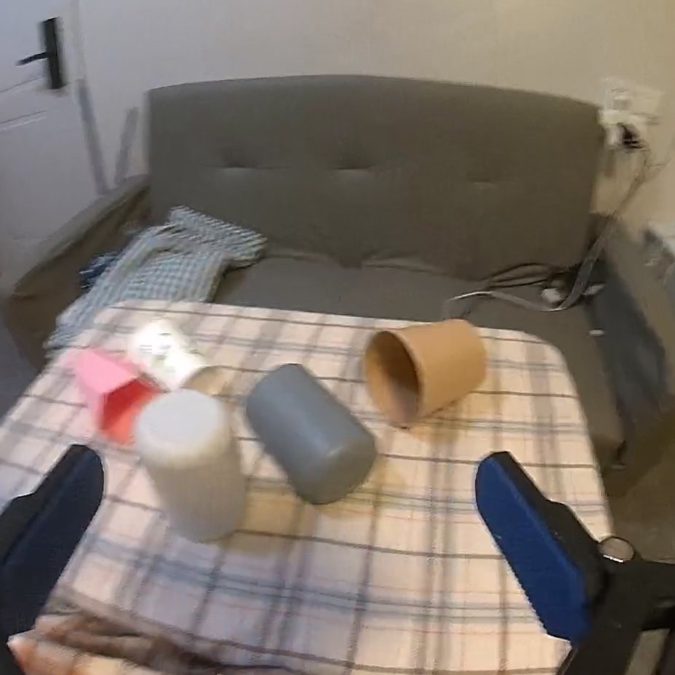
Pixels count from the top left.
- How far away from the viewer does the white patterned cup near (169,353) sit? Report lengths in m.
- Around 0.406 metres.
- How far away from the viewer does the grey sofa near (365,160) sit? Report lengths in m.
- Around 0.971 metres.
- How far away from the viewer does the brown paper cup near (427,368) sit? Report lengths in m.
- Around 0.348 metres.
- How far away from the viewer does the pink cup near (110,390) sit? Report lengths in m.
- Around 0.361 metres.
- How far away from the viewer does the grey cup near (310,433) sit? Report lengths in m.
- Around 0.315 metres.
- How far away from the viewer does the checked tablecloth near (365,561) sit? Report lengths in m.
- Around 0.285 metres.
